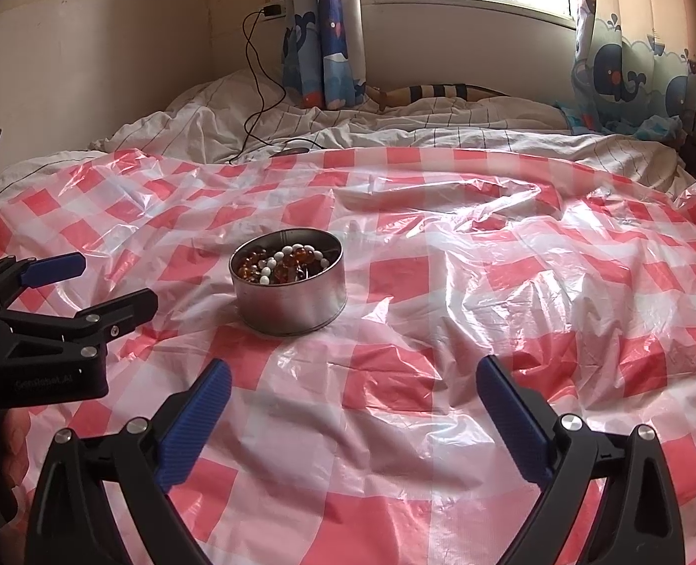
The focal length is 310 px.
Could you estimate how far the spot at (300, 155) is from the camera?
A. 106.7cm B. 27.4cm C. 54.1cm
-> C
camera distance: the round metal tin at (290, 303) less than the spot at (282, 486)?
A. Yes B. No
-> B
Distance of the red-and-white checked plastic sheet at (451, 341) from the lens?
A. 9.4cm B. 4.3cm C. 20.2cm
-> C
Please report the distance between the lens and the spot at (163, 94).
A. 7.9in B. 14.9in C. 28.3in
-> C
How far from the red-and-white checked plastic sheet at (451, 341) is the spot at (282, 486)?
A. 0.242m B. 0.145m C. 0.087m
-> B
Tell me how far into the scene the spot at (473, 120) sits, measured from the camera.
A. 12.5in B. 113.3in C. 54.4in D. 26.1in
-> D
